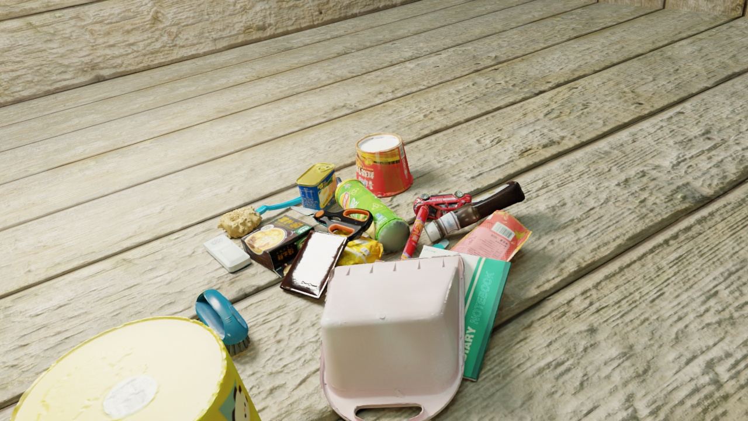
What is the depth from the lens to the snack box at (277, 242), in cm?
105.7
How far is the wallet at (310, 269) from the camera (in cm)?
95.7
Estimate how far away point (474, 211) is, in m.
1.01
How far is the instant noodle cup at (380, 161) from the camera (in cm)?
124.0
